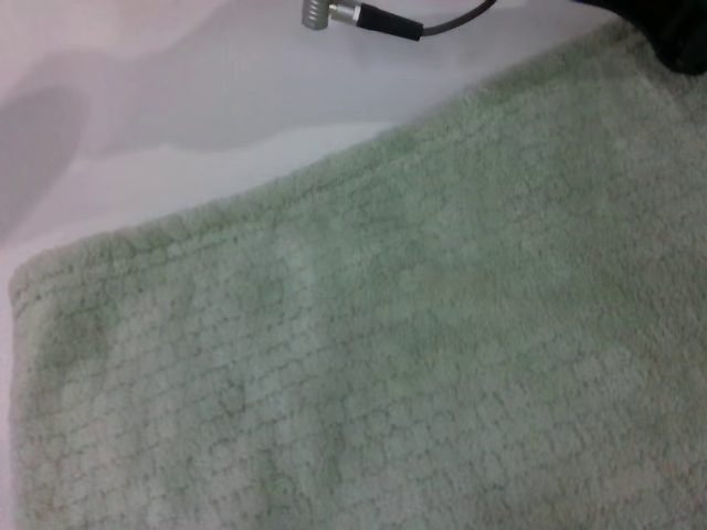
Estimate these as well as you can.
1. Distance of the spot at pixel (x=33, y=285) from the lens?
approximately 10.4 inches
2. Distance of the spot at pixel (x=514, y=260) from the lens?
approximately 9.2 inches
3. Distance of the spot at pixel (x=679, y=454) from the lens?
approximately 7.7 inches
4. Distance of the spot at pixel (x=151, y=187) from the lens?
approximately 11.5 inches
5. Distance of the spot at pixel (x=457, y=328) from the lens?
approximately 8.9 inches
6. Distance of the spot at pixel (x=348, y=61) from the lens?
approximately 11.7 inches
